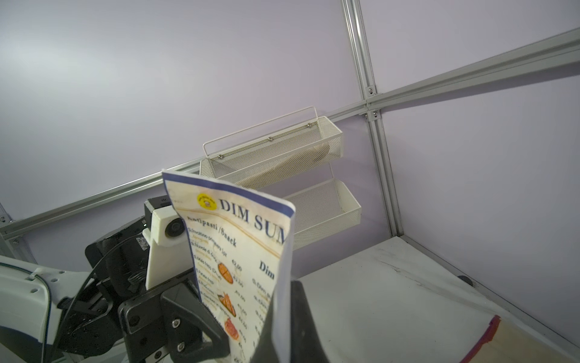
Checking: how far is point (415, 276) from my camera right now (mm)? 479 mm
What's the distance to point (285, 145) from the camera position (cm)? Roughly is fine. 56 cm
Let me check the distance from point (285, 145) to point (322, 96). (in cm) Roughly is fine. 17 cm
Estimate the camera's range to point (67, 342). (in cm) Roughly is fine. 23 cm
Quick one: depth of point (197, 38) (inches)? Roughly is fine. 20 in
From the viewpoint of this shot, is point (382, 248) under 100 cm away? Yes
